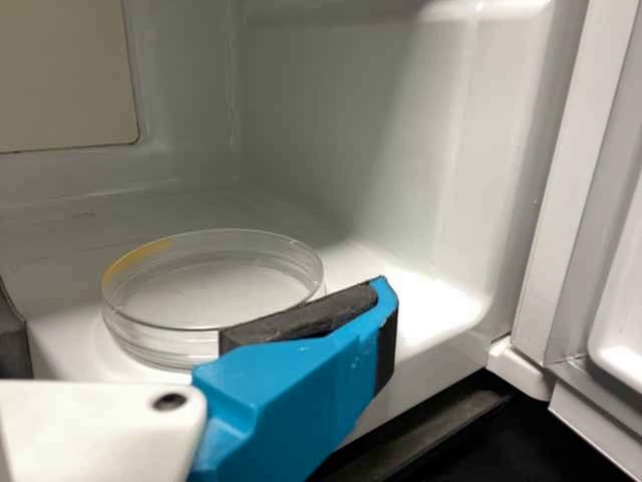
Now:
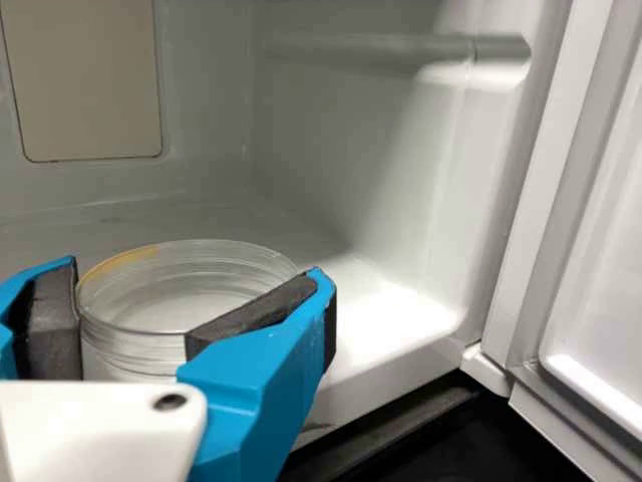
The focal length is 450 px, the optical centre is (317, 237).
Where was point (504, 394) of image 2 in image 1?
[542, 397]
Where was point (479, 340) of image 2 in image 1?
[509, 334]
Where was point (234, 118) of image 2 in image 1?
[218, 98]
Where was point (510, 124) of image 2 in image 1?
[538, 57]
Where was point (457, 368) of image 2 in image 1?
[483, 367]
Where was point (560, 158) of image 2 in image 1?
[606, 95]
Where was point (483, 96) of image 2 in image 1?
[501, 28]
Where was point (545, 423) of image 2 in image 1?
[596, 432]
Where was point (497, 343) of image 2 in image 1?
[531, 336]
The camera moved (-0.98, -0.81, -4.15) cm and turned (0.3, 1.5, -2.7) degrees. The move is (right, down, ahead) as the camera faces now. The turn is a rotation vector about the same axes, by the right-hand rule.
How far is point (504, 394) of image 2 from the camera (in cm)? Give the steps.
Same point in image 1: (542, 397)
Lens distortion: small
Without the rotation = (542, 397) rotated by (-0.3, -1.5, 2.7) degrees = (520, 408)
Shift in x = 520 - 504 = 16 px
Pixels from centre = 520 - 317 = 203 px
Depth = (focal length * move right - pixels from centre * move ahead) / shift = (450 * (-0.98) - 203 * (-4.15)) / 16 = (-441 - (-842.45)) / 16 = 401.45 / 16 = 25.1 cm
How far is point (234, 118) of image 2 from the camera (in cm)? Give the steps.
Same point in image 1: (218, 98)
Lens distortion: small
Without the rotation = (218, 98) rotated by (-0.3, -1.5, 2.7) degrees = (212, 95)
Shift in y = 95 - 118 = -23 px
Pixels from centre = 95 - 237 = -142 px
Depth = (focal length * move down - pixels from centre * move ahead) / shift = (450 * (-0.81) - (-142) * (-4.15)) / (-23) = (-364.5 - 589.3) / (-23) = -953.8 / (-23) = 41.5 cm
